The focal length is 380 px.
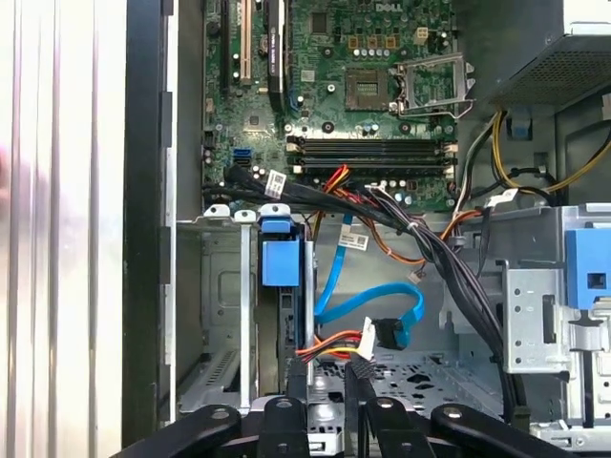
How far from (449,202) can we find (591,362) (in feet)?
0.602

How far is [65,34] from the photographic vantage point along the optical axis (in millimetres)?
386

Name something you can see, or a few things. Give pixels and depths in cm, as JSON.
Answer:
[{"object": "disk", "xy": [282, 262], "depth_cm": 22.4}]

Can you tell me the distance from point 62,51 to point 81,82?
3.8cm

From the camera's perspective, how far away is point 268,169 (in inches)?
14.48

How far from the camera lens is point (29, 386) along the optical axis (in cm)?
37.5

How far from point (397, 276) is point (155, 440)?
31.8 cm

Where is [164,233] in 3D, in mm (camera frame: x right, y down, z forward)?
(-77, 0, 211)

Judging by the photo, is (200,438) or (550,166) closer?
(200,438)

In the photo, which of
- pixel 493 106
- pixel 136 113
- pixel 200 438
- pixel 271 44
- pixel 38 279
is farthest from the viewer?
pixel 38 279

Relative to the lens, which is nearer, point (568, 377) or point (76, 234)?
point (568, 377)

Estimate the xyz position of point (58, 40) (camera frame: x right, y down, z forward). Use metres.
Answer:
(-0.251, -0.198, 0.385)

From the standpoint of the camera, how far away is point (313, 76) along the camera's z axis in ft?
1.221

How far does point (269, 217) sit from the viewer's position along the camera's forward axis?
22.5 cm

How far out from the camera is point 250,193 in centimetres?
30.6

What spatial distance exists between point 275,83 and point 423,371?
0.282m

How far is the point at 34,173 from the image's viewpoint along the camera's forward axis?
38.2 centimetres

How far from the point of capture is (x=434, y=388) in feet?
1.006
